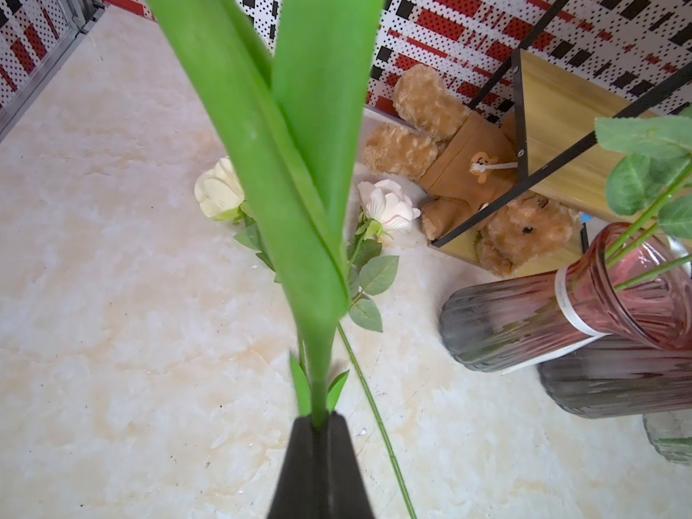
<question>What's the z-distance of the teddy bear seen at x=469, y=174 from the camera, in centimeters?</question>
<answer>44 centimeters</answer>
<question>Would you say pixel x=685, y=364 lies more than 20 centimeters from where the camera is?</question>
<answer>Yep</answer>
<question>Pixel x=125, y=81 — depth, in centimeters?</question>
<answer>41 centimeters</answer>
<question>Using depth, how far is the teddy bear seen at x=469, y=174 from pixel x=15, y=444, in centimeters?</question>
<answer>56 centimeters</answer>
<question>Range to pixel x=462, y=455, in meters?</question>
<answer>0.39 meters</answer>
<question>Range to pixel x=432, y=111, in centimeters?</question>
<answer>43 centimeters</answer>
